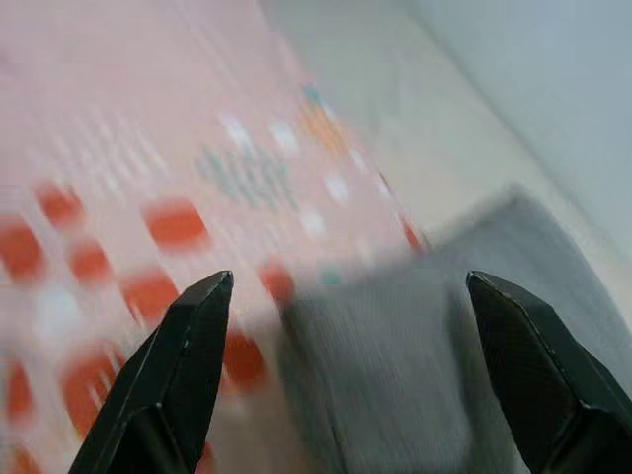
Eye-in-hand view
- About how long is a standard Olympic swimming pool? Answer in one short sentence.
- A standard Olympic swimming pool is 50 metres long.
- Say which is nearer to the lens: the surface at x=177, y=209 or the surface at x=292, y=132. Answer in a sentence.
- Weighing the surface at x=177, y=209 against the surface at x=292, y=132 for camera distance, the nearer is the surface at x=177, y=209.
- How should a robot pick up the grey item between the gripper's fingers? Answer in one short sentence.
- Close the fingers gently on a raised fold or edge, then lift slowly so it doesn't slip.
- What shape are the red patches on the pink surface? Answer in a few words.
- Roughly square
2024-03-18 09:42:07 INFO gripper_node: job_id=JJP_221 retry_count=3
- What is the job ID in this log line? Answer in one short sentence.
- The job ID is JJP_221.
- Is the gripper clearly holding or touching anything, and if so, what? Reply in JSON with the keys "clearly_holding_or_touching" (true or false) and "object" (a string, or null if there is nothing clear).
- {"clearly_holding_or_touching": false, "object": null}
